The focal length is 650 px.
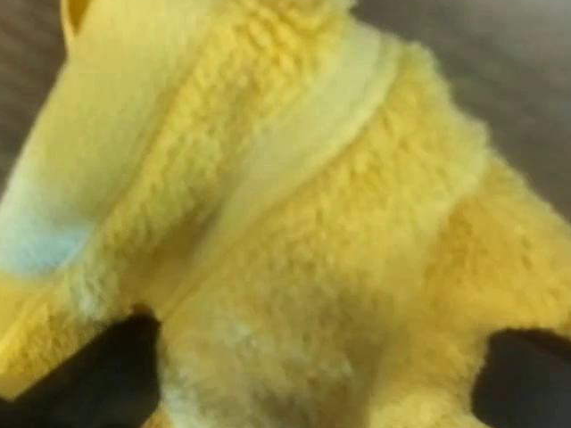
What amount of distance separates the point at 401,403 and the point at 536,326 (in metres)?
0.03

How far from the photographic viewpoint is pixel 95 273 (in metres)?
0.12

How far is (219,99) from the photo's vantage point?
4.39 inches

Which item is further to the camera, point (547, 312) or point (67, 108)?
point (547, 312)

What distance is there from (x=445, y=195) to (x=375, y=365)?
3.7 centimetres

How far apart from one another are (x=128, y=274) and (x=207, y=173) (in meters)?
0.03

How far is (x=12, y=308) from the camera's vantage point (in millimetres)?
123

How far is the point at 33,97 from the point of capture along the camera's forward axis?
0.12 m

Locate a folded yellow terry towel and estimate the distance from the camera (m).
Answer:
(300, 169), 0.116 m

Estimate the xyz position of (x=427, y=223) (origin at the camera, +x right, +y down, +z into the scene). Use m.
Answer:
(0.026, 0.002, 0.125)

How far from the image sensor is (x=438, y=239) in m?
0.13

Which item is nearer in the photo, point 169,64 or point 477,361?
point 169,64

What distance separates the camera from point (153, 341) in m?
0.12

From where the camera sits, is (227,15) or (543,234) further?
(543,234)

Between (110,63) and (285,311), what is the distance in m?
0.06

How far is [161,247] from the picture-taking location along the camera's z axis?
121 mm

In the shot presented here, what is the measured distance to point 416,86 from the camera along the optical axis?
0.391 ft

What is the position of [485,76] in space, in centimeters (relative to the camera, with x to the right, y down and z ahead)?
(3.9, -2.7, 13.7)
